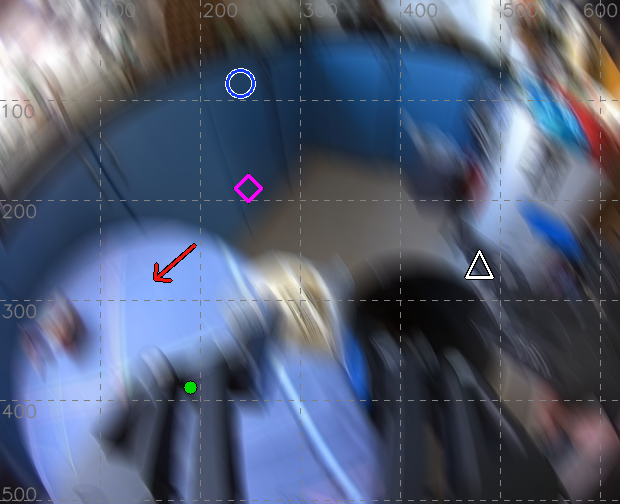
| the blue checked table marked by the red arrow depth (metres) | 0.232 |
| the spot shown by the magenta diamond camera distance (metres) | 0.960 |
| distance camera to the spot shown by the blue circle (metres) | 0.683 |
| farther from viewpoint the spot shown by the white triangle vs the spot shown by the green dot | spot shown by the white triangle |
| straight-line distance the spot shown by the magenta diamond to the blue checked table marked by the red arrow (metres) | 0.789 |
